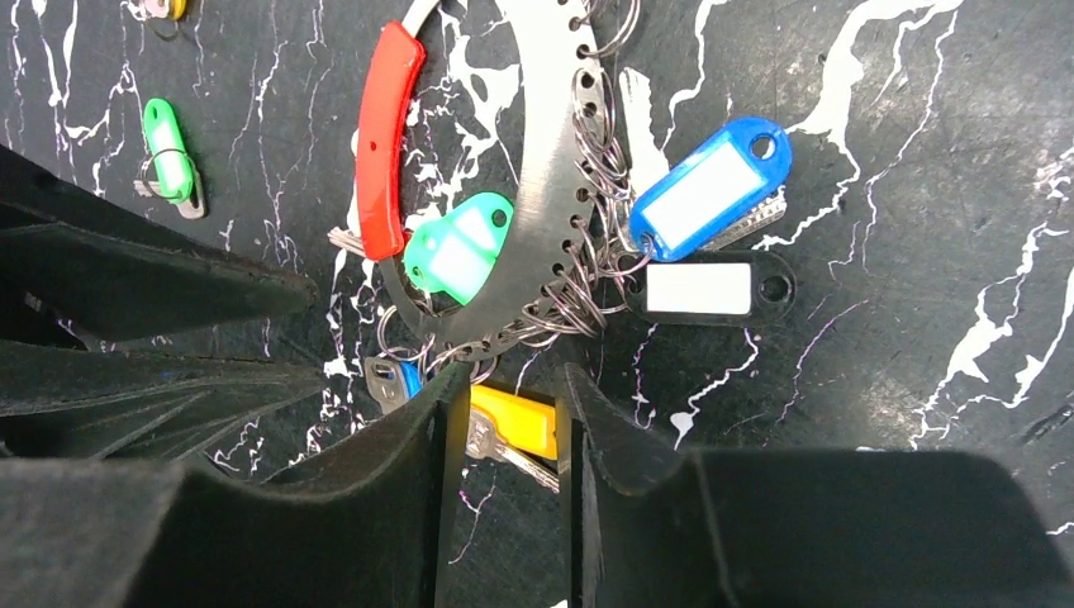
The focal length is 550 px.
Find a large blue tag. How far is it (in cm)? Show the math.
Location: (709, 184)
Endpoints: (639, 248), (784, 132)
Span in pixels = √((784 − 639)² + (248 − 132)²) = 186 px
Actual span ≈ 4.9 cm
Distance from the camera = focal length × actual span / span in pixels = 550 × 4.9 / 186 = 14.5 cm
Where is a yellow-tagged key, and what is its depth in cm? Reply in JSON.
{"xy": [513, 424], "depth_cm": 20.0}
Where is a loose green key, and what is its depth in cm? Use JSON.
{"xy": [169, 151], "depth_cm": 24.5}
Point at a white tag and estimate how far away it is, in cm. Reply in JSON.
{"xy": [702, 289], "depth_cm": 15.9}
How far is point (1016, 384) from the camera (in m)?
0.135
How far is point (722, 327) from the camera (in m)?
0.163
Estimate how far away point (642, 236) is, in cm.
16.3
